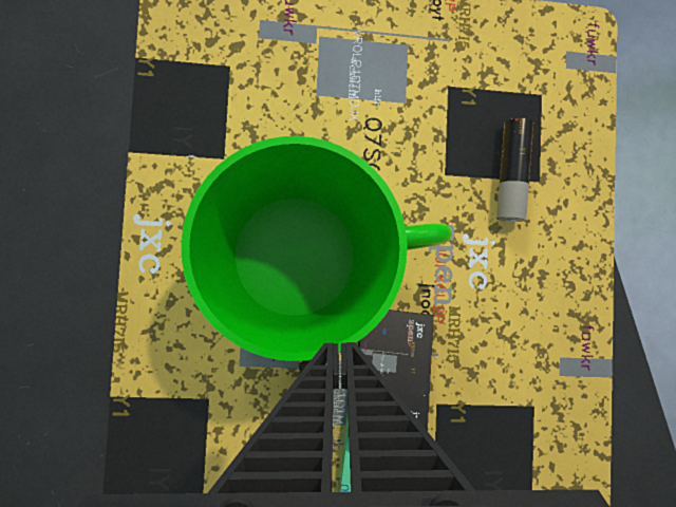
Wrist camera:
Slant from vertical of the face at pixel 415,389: 80 deg
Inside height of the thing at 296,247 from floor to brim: 93 millimeters
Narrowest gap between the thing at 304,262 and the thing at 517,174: 62 millimeters
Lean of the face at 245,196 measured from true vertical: 6 deg
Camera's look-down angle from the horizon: 84 deg
